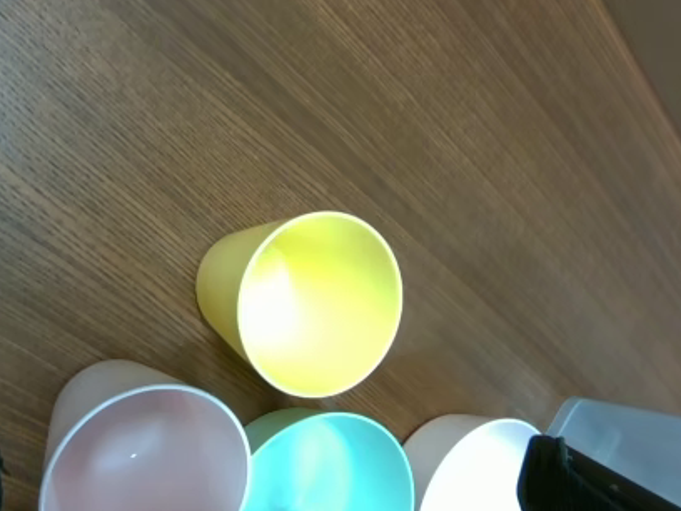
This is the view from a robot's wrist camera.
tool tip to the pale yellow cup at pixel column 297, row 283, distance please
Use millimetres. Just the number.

197

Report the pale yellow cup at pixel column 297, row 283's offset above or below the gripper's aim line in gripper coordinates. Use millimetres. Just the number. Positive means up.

-61

